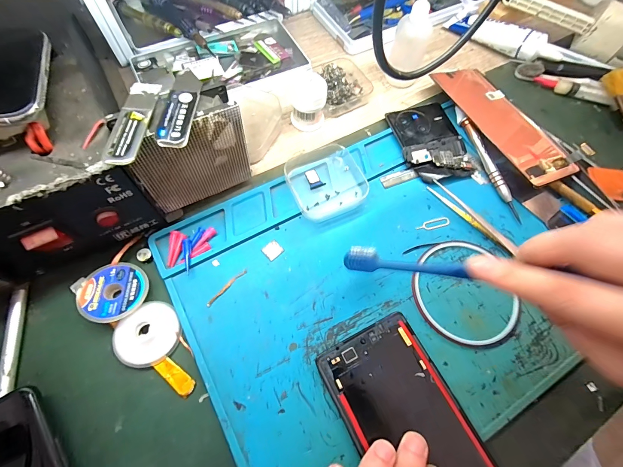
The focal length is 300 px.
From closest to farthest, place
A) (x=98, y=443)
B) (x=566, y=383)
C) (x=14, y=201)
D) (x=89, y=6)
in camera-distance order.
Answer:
(x=14, y=201) → (x=98, y=443) → (x=566, y=383) → (x=89, y=6)

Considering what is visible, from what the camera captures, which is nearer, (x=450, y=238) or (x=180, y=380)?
(x=180, y=380)

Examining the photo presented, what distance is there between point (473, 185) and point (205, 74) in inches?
11.79

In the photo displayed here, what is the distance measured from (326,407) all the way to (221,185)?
7.53 inches

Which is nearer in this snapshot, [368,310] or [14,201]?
[14,201]

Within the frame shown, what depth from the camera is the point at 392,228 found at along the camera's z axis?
26.3 cm

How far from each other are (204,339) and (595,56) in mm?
519

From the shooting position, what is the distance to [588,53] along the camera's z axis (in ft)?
1.158

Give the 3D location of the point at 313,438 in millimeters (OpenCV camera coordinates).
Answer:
(1, 135, 198)

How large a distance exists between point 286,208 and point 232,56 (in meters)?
0.203

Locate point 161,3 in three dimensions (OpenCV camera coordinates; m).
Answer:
(-0.169, -0.260, 0.340)

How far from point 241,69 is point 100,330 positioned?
284mm

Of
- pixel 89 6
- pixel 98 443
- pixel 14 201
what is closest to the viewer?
pixel 14 201

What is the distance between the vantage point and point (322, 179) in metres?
0.275

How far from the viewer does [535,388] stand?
0.703 ft

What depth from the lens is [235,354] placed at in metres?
0.216

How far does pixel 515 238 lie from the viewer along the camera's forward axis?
0.866 feet

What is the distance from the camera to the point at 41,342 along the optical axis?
21.6cm

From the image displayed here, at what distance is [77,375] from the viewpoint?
0.208m

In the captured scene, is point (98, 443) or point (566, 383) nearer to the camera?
point (98, 443)

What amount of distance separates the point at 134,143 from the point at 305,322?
0.164m

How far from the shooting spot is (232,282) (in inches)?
9.38

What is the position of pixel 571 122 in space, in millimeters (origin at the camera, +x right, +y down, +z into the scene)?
(286, -122, 329)
